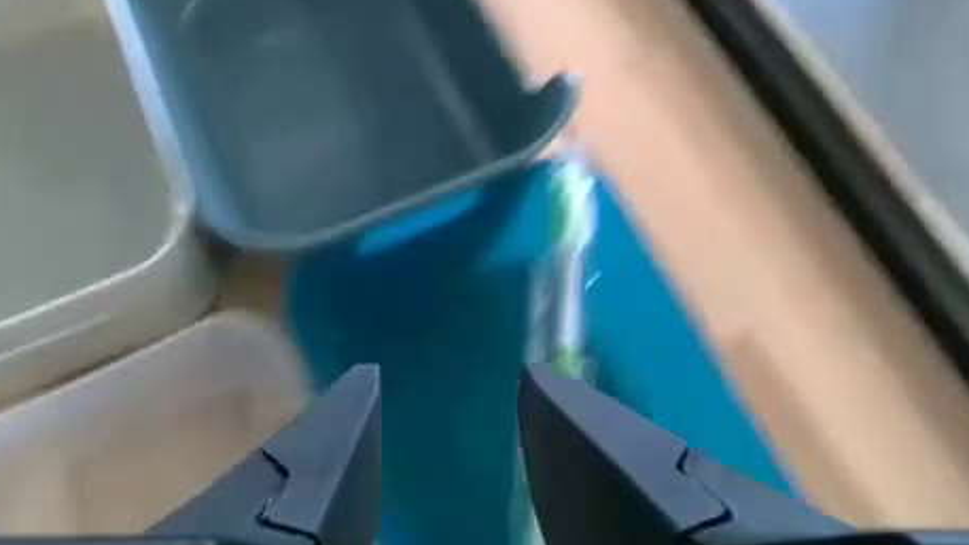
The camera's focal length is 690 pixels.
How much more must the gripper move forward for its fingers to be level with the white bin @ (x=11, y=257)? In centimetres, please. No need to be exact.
Roughly 19 cm.
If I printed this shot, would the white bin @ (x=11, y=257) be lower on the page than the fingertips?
No.
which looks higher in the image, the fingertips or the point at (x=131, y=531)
The fingertips.
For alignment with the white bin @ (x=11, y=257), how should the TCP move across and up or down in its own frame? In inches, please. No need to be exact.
7 in left; 2 in down.
